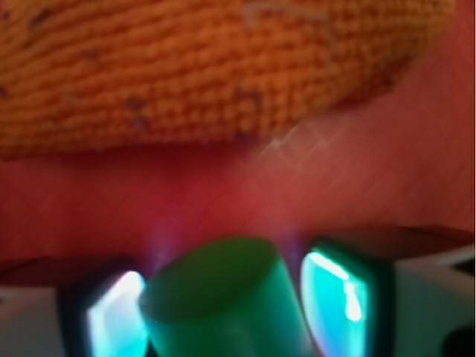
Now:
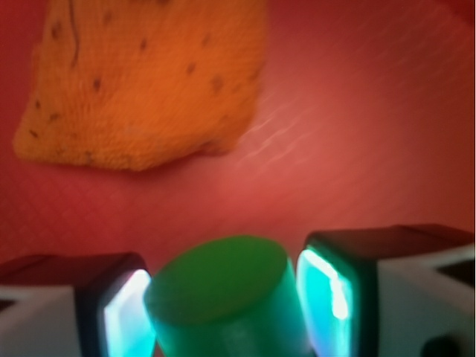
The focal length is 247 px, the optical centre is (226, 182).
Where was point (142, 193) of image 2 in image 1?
[223, 195]
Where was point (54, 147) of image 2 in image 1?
[44, 106]
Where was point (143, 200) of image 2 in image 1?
[226, 207]
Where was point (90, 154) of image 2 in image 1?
[136, 102]
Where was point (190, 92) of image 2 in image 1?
out of view
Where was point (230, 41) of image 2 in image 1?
out of view
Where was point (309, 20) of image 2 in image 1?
out of view
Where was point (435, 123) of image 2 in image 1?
out of view
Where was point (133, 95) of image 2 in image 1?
out of view
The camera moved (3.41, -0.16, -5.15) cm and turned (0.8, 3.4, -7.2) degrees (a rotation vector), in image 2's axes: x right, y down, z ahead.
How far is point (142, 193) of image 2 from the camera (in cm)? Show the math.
In image 1: (223, 195)
Lens distortion: small
Without the rotation = (223, 195) rotated by (-0.8, -3.4, 7.2) degrees = (207, 197)
Shift in x = 207 − 142 = 65 px
Pixels from centre = 207 − 226 = -19 px
Depth = (focal length × move right − pixels from centre × move ahead) / shift = (247 × 3.41 − (-19) × (-5.15)) / 65 = (842.27 − 97.85) / 65 = 744.42 / 65 = 11.5 cm
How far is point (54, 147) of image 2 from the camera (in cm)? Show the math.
In image 1: (44, 106)
Lens distortion: too large to triangulate
Depth by eye ≈ 8.4 cm
